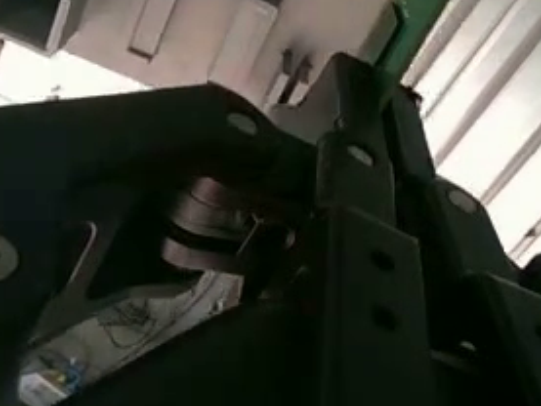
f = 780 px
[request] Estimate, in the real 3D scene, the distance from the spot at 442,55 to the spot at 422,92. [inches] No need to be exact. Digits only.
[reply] 1
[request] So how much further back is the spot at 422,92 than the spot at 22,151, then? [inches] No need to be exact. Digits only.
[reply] 13
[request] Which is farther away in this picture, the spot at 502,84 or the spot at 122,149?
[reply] spot at 502,84
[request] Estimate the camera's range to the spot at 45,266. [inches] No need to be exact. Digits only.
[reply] 3
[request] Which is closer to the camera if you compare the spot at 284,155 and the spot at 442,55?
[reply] spot at 284,155
